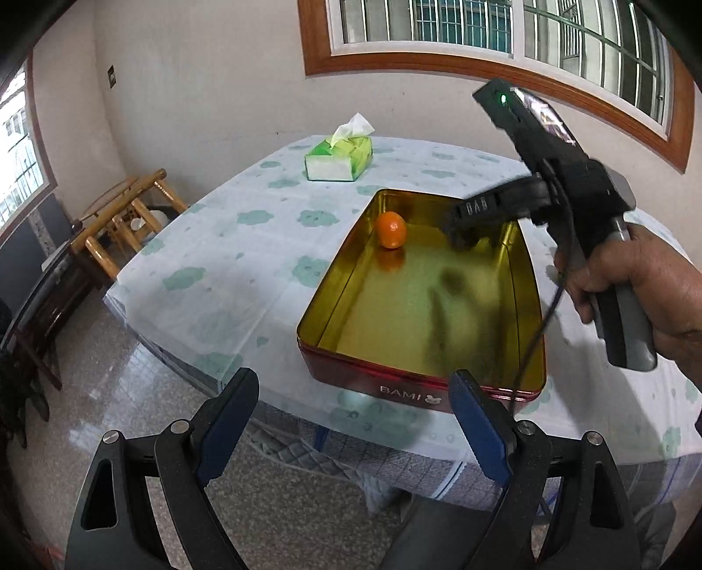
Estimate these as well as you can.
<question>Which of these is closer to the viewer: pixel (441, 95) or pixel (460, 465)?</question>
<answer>Pixel (460, 465), by the look of it.</answer>
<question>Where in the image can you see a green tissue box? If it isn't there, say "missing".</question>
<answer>(340, 158)</answer>
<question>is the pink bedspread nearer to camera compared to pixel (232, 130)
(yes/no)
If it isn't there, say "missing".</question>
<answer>missing</answer>
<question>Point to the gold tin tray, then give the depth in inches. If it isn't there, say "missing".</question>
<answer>(521, 307), 8.6 inches</answer>
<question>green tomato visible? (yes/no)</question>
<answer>No</answer>
